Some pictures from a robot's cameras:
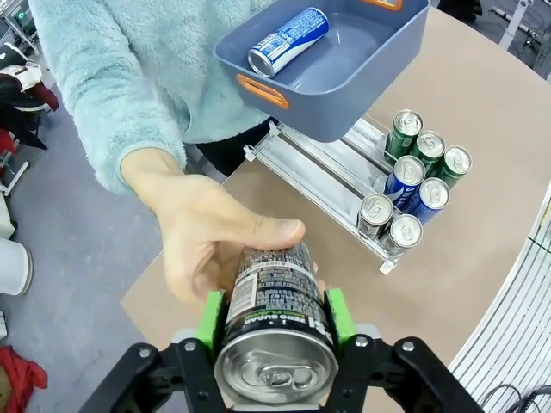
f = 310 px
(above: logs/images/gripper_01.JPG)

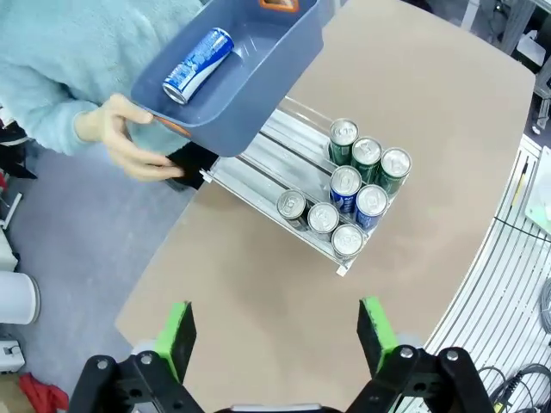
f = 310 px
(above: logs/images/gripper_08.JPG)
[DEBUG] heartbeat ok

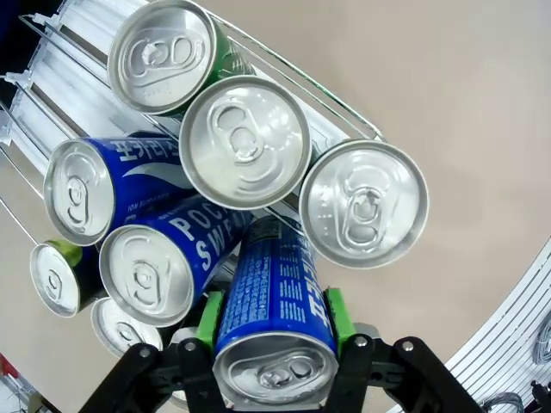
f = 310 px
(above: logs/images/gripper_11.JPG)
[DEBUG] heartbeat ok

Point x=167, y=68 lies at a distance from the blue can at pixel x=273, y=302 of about 10.2 centimetres.
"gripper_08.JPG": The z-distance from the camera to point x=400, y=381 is 8.1 centimetres.
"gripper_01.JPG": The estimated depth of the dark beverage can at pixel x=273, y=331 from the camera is 10.1 centimetres.
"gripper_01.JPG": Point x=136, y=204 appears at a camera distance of 169.0 centimetres.
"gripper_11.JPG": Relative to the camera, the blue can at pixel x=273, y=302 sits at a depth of 11.2 centimetres.
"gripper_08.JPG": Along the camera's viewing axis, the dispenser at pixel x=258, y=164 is 68.2 centimetres out.
